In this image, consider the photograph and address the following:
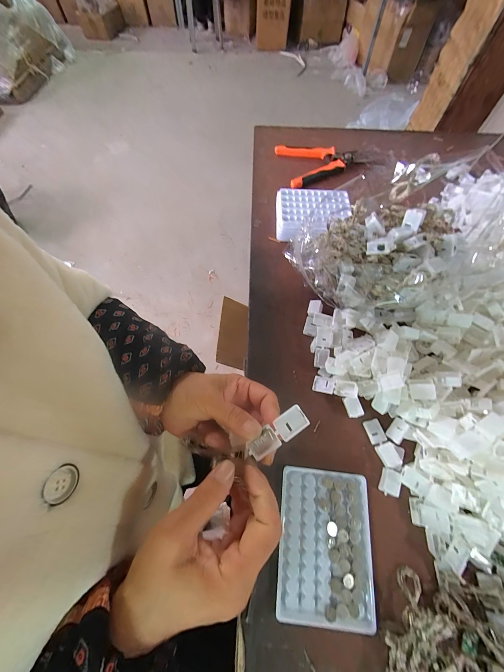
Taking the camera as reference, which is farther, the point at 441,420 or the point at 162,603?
the point at 441,420

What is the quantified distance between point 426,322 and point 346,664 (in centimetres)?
37.6

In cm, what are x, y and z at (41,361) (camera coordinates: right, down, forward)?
(-15.0, 1.8, 18.2)

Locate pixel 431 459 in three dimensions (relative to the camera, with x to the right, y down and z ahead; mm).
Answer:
(194, 133, 275)

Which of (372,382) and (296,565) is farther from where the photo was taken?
(372,382)

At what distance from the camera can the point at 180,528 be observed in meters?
0.169

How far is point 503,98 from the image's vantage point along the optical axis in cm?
94.7

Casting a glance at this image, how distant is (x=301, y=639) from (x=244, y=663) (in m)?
0.055

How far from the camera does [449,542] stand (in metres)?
0.259

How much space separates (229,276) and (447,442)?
123.0 cm

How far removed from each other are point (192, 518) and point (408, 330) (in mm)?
319

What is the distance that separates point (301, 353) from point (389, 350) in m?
0.112

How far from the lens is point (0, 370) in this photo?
163 millimetres

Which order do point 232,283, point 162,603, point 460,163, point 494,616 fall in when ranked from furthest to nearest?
1. point 232,283
2. point 460,163
3. point 494,616
4. point 162,603

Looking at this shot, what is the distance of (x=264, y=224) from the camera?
474mm

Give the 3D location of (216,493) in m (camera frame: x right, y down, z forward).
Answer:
(-0.026, 0.115, 0.187)

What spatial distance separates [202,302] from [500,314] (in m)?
1.085

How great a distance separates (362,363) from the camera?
0.324 metres

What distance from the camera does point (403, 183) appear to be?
0.986 feet

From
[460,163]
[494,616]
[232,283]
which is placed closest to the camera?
[494,616]

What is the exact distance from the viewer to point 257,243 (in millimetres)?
463

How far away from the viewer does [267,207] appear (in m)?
0.490

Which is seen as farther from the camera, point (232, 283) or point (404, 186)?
point (232, 283)
